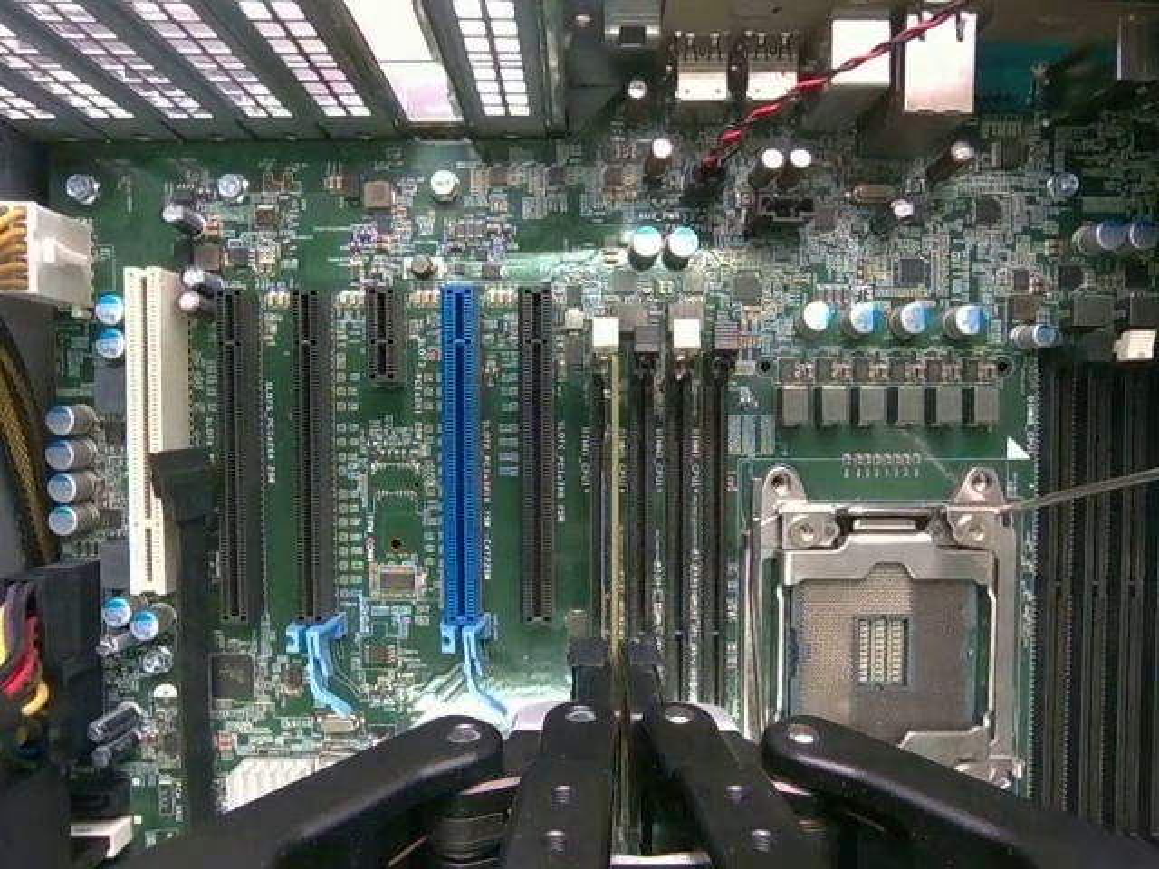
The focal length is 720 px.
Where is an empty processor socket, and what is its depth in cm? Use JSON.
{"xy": [882, 627], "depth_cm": 19.8}
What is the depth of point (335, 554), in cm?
20.0
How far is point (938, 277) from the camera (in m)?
0.197
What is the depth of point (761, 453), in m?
0.198
